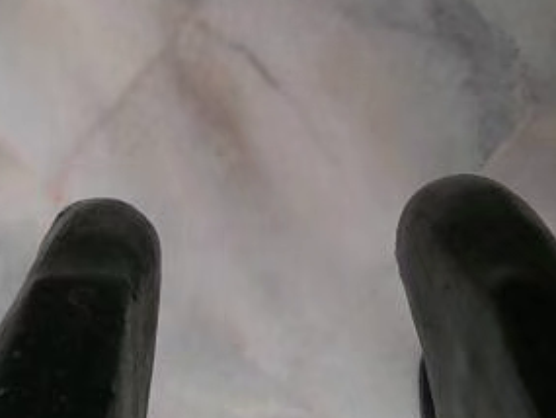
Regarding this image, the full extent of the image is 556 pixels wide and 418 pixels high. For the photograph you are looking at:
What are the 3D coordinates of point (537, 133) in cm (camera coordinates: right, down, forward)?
(20.7, -6.0, 64.8)

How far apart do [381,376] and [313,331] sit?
0.07 meters

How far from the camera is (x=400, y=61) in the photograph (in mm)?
664

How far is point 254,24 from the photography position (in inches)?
26.86

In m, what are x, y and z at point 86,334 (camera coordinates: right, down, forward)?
(-0.016, 0.011, 0.067)

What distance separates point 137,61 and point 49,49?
0.09 metres

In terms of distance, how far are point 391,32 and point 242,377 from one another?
12.33 inches

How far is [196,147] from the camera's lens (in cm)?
68.3

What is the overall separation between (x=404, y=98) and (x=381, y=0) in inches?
3.36

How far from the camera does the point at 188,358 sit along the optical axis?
0.67 m

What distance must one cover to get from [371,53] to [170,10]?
0.18m

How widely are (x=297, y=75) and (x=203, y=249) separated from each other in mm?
167

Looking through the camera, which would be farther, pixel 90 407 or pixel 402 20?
pixel 402 20

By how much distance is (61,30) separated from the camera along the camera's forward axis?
70.6 centimetres

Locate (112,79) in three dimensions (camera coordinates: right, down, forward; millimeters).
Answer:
(-147, -115, 697)

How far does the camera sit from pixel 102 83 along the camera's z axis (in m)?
0.70

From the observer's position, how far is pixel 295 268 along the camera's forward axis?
66.5 centimetres

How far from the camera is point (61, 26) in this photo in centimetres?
70.7

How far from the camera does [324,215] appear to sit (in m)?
0.66
